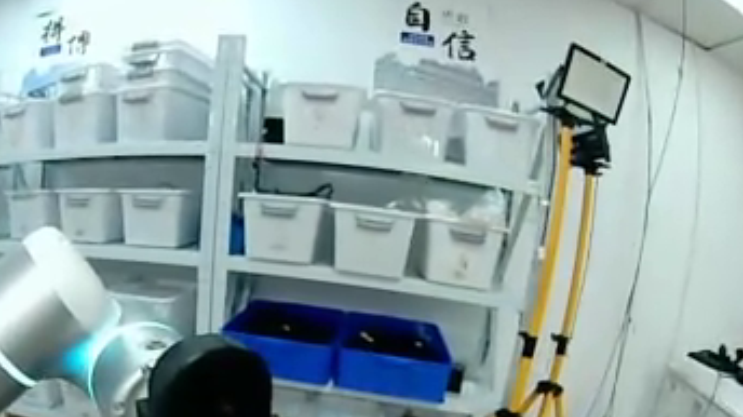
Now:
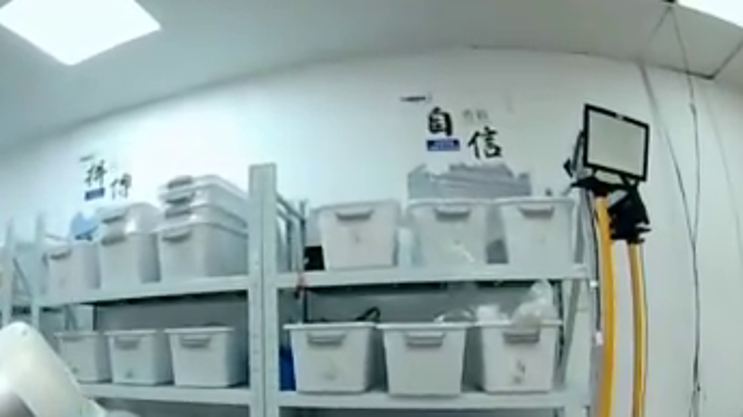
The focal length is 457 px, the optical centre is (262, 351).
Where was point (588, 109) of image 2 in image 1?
[574, 47]
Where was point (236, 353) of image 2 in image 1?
[188, 215]
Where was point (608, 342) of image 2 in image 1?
[549, 258]
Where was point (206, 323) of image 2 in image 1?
[160, 184]
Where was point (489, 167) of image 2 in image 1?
[460, 68]
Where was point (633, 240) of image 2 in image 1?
[591, 172]
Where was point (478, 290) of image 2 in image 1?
[430, 182]
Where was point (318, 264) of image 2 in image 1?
[277, 137]
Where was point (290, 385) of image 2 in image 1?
[239, 250]
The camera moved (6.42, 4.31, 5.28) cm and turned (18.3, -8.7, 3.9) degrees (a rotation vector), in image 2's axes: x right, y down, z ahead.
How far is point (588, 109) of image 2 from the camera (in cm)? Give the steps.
In image 1: (574, 47)
Lens distortion: too large to triangulate
Estimated depth ≈ 93.4 cm
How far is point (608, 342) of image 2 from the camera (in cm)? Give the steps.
In image 1: (549, 258)
Lens distortion: too large to triangulate
Estimated depth ≈ 110.3 cm
